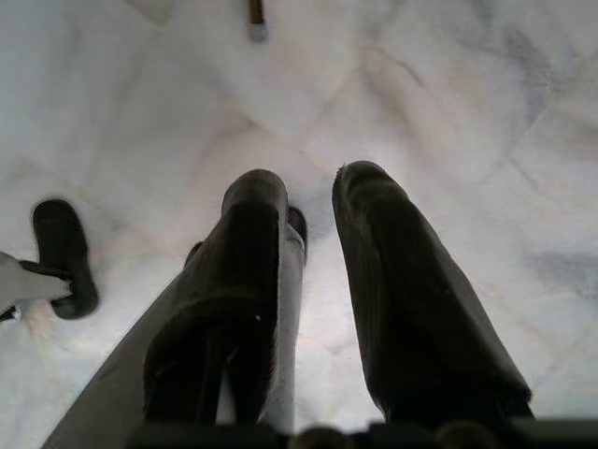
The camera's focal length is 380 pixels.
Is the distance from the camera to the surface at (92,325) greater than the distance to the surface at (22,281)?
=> Yes.
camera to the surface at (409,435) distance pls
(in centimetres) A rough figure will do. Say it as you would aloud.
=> Six centimetres.
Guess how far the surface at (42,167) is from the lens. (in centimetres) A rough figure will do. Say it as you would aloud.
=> Sixty centimetres.
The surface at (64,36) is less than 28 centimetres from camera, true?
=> No.
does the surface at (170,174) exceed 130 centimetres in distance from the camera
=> No.
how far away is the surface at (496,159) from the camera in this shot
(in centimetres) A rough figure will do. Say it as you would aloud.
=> Sixty-two centimetres.
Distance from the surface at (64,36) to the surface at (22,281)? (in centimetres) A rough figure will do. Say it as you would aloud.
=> Thirty-eight centimetres.
